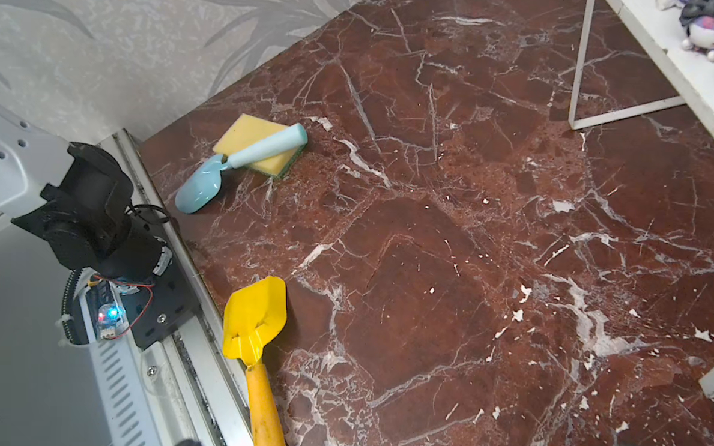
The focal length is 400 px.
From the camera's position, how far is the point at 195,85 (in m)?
0.755

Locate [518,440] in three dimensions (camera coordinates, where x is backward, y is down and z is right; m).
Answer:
(-0.299, 0.157, 0.125)

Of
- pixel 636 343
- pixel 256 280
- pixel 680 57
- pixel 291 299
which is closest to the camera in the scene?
pixel 680 57

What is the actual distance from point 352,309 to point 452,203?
0.153m

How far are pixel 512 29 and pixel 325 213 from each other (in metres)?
0.386

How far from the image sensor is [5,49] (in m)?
0.608

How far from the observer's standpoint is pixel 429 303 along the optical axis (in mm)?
386

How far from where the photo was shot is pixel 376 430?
0.337 metres

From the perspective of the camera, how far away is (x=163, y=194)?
602 millimetres

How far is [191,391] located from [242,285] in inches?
4.28

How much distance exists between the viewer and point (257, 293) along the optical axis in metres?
0.436

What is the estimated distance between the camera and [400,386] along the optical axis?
1.150ft

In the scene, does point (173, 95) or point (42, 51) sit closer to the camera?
point (42, 51)

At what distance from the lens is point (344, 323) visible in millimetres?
402

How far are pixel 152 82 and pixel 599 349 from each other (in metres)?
0.742

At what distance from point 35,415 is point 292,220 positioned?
0.313 m

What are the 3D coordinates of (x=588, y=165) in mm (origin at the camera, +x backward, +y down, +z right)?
(-415, -57, 251)

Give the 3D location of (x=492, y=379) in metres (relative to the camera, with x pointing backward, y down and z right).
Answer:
(-0.330, 0.124, 0.115)

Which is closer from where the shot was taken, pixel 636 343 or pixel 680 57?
pixel 680 57

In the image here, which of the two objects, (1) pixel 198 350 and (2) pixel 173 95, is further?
(2) pixel 173 95

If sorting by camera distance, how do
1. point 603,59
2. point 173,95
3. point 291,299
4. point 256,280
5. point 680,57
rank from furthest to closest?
point 173,95
point 603,59
point 256,280
point 291,299
point 680,57

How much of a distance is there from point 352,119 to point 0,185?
369 mm

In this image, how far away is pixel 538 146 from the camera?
1.478 ft
